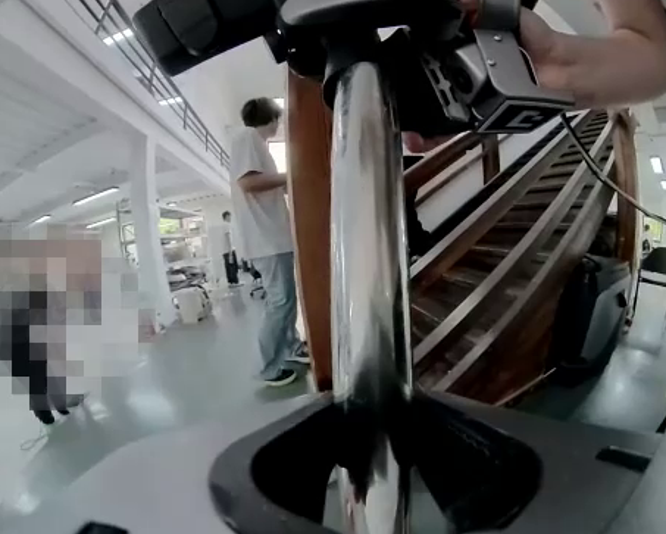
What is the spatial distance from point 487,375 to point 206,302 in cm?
320.6

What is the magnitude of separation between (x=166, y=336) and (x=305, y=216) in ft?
9.310

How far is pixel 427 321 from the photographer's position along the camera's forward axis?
41.36 inches

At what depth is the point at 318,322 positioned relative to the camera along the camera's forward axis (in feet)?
1.171

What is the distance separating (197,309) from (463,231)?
3053 mm

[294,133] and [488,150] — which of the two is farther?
[488,150]

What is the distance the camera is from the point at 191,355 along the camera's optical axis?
1804mm

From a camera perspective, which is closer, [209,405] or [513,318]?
[513,318]

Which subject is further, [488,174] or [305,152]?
[488,174]

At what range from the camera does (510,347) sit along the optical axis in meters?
0.689

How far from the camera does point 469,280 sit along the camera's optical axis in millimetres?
1043

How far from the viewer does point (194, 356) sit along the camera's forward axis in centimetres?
178.0

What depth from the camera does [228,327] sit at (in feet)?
7.721

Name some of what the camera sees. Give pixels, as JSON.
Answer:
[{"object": "wand", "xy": [368, 274]}]

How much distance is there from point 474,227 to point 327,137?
0.397 metres

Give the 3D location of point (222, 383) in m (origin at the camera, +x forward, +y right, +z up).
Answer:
(1.392, -0.794, -0.792)

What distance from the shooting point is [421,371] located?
50.3cm

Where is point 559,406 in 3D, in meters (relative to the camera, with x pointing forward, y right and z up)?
(0.652, 1.143, -0.724)
